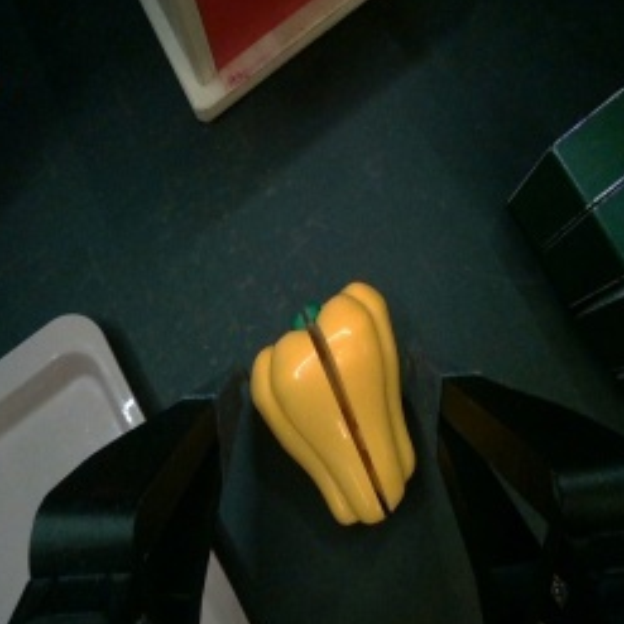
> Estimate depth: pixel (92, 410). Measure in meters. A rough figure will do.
0.16 meters.
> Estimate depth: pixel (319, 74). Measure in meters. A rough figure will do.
0.18 meters.
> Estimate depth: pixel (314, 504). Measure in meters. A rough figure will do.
0.15 meters.
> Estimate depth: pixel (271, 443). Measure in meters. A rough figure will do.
0.16 meters.
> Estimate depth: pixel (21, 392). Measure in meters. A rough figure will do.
0.16 meters.
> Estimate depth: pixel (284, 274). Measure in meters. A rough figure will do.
0.17 meters.
